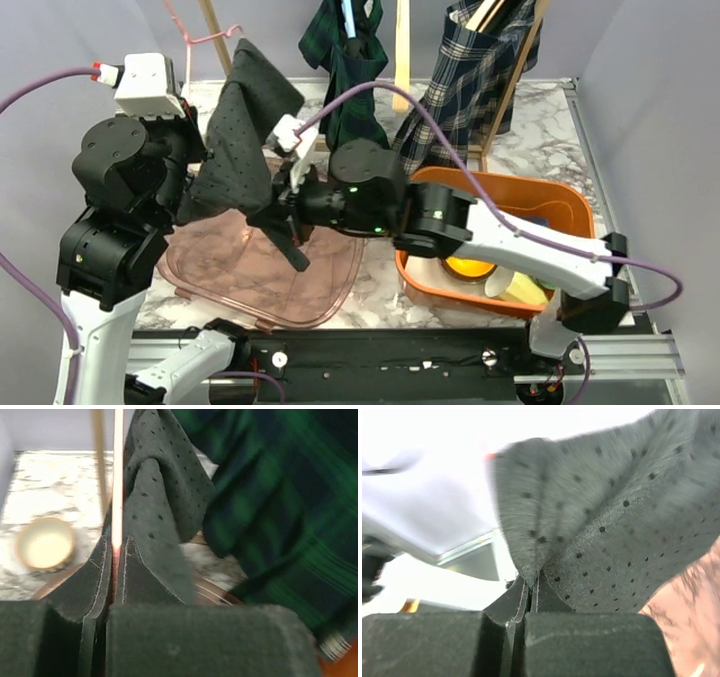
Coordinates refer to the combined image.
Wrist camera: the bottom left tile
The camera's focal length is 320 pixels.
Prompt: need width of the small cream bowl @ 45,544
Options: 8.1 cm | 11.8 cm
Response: 11.8 cm

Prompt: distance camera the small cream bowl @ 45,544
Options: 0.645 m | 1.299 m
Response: 0.645 m

